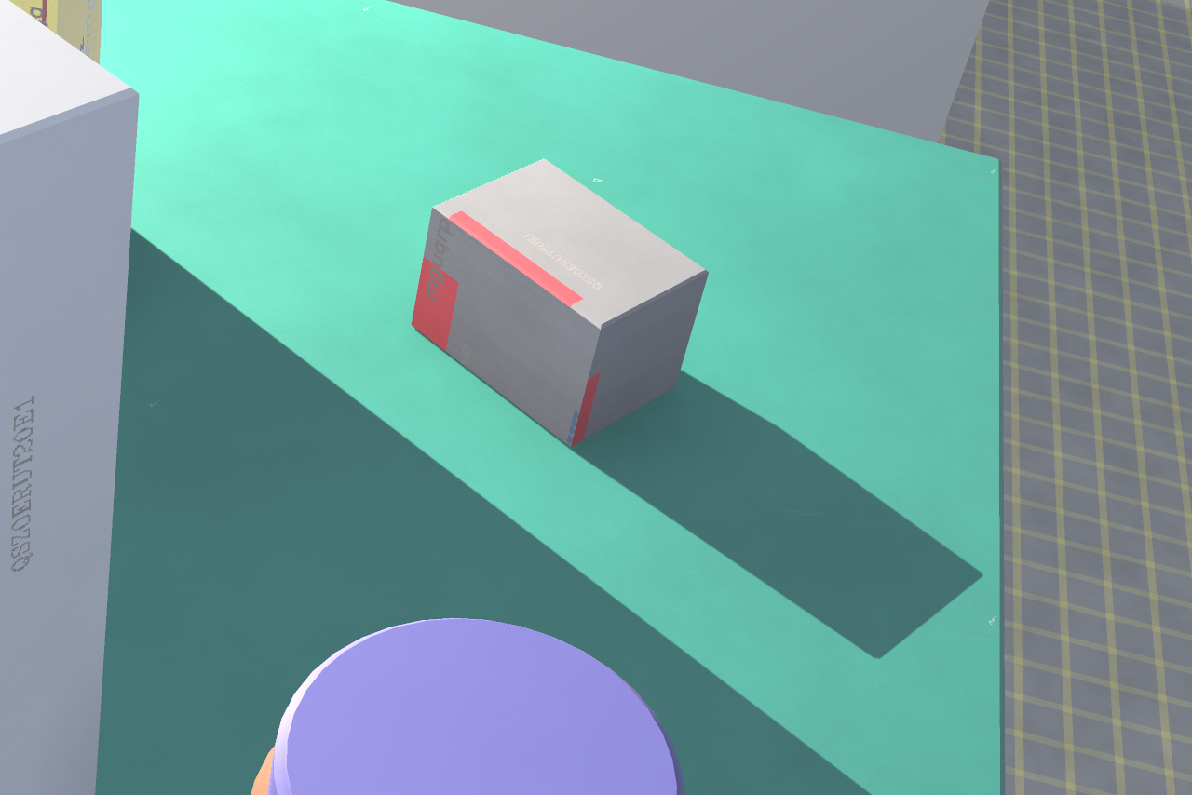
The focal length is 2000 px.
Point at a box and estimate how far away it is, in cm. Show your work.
Location: (557, 299)
Opposite edges: (431, 215), (675, 384)
Span in the image = √((675 − 431)² + (384 − 215)²) = 297 px
Actual span ≈ 8.7 cm
Distance from the camera = focal length × actual span / span in the image = 2000 × 8.7 / 297 = 58.6 cm
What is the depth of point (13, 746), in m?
0.33
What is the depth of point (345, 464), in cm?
53.5
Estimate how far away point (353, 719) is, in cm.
34.8
